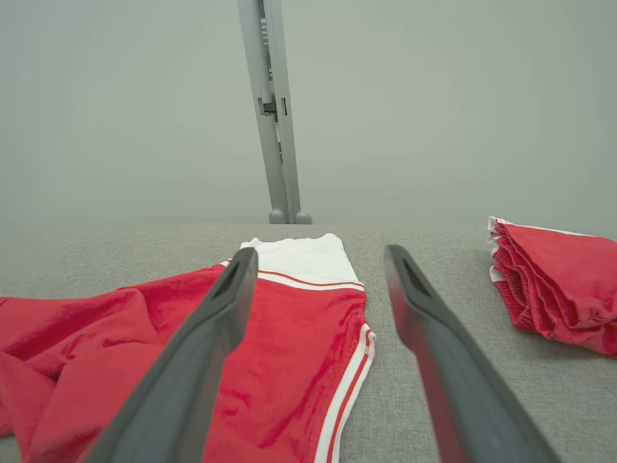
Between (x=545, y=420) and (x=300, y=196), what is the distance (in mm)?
619

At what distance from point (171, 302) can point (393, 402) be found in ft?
0.729

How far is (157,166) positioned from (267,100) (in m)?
0.331

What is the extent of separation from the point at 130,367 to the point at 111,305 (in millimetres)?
88

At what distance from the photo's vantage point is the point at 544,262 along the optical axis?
25.9cm

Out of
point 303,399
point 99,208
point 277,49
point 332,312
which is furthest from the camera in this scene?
point 99,208

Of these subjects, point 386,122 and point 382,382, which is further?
point 386,122

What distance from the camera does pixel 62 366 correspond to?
0.233m

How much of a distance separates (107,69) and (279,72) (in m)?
0.388

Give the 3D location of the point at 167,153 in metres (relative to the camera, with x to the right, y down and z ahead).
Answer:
(-0.339, -0.188, 0.765)

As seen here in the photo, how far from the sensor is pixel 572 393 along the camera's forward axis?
0.709 feet

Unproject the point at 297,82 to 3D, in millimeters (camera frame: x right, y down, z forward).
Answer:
(-20, -296, 630)

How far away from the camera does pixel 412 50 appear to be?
0.570 meters

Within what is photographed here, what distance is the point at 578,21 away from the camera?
50.9 cm

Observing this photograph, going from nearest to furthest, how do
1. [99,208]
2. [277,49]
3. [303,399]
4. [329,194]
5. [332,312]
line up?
[303,399] → [332,312] → [277,49] → [329,194] → [99,208]

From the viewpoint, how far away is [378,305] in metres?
0.302

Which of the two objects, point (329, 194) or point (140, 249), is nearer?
point (140, 249)

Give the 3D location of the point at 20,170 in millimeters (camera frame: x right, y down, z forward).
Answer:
(-791, -167, 851)

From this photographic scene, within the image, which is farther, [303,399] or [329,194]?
[329,194]

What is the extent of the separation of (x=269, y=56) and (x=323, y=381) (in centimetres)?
60.3

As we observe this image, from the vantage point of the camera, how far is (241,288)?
91 millimetres

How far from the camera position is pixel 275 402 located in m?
0.221

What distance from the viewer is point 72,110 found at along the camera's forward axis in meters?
0.741
